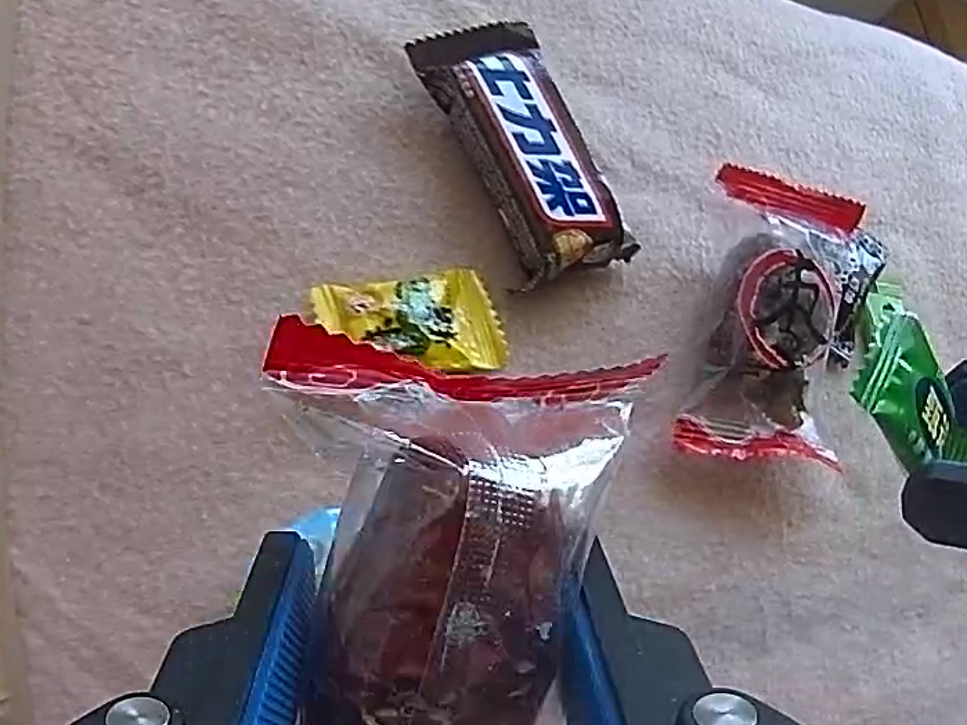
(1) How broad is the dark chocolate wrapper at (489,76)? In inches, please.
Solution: Approximately 1.1 in.
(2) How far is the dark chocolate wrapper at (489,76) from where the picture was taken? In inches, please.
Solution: Approximately 8.5 in.
